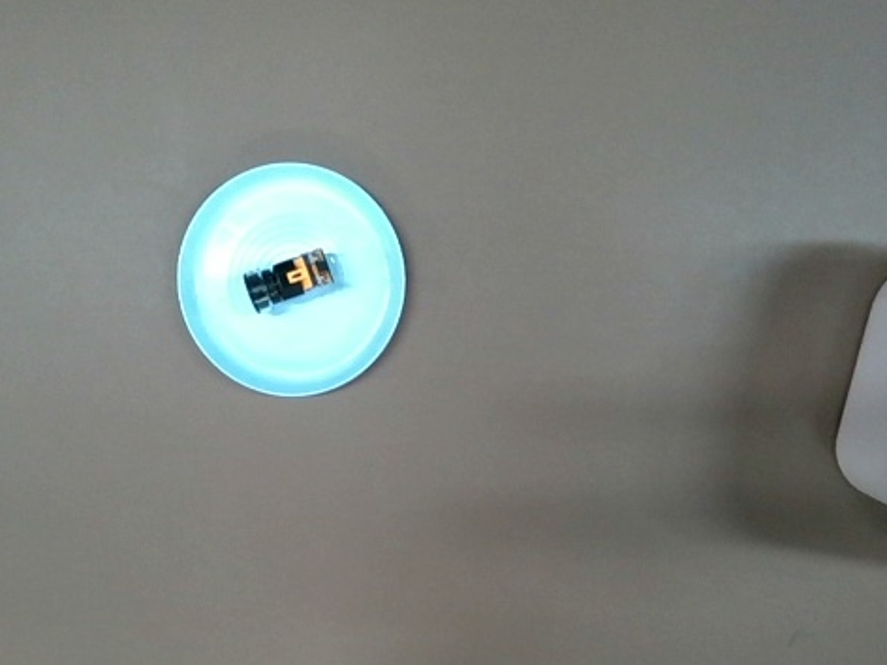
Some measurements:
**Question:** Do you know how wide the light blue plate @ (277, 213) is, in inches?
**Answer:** My estimate is 7.3 inches.

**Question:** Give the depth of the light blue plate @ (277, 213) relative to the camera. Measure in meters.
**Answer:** Roughly 0.587 meters from the viewpoint.

